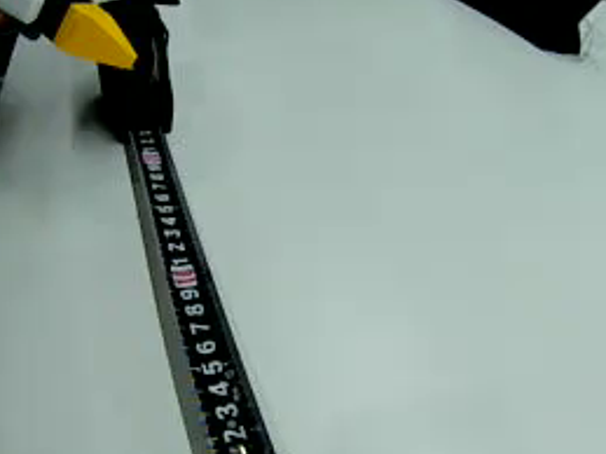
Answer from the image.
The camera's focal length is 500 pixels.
**the depth at the spot at <29, 24>? No need to be exact.**
approximately 243 millimetres

**distance camera the spot at <490, 246>
No need to be exact.**
approximately 261 millimetres

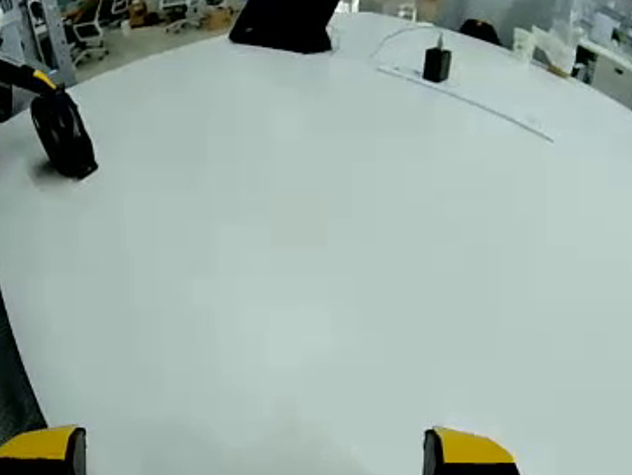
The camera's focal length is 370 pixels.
**the depth at the spot at <466, 62>? No need to be exact.**
approximately 649 millimetres

**distance camera the spot at <314, 433>
No need to be exact.**
approximately 164 millimetres

